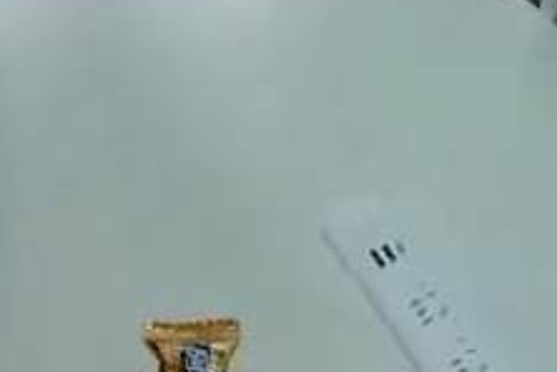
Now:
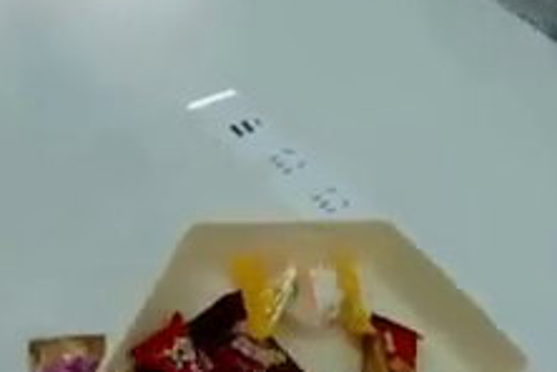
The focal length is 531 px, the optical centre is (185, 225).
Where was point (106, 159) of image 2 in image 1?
[225, 282]
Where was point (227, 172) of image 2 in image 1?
[363, 316]
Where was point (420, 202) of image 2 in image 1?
[552, 366]
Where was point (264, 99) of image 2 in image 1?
[407, 211]
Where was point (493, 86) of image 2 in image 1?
out of view
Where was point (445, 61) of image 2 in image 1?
out of view
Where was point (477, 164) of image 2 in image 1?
out of view
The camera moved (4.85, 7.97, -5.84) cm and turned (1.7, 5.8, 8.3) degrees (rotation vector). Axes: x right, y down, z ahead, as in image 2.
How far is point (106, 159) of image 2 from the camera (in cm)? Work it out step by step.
Match in image 1: (225, 282)
Lens distortion: small
With the camera's turn undone = (225, 282) rotated by (-1.7, -5.8, -8.3) degrees = (180, 295)
Parallax in y = 295 − 159 = 136 px
Pixels from centre = 295 − 225 = 70 px
Depth = (focal length × move down − pixels from centre × move ahead) / parallax = (531 × 7.97 − 70 × (-5.84)) / 136 = (4232.07 − (-408.8)) / 136 = 4640.87 / 136 = 34.1 cm
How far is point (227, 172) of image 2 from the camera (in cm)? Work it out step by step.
Match in image 1: (363, 316)
Lens distortion: too large to triangulate
Depth by eye ≈ 34.1 cm
